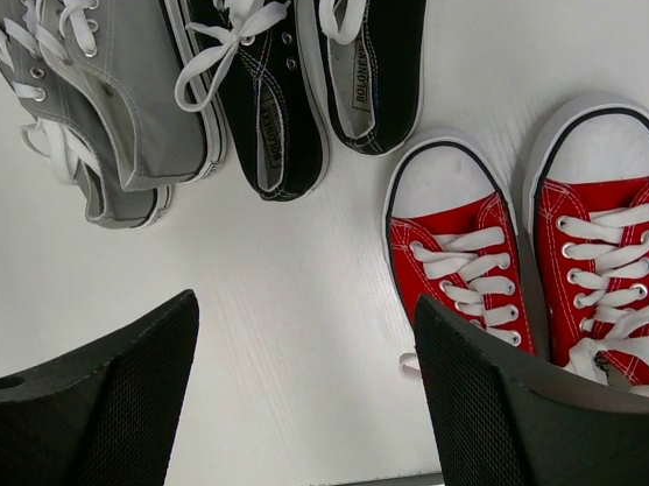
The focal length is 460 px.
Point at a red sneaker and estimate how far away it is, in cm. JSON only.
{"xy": [449, 218], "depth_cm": 28.9}
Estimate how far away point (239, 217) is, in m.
0.367
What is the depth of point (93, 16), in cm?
29.3
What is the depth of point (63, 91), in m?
0.310
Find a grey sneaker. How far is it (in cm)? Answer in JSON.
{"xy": [105, 35], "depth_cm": 29.4}
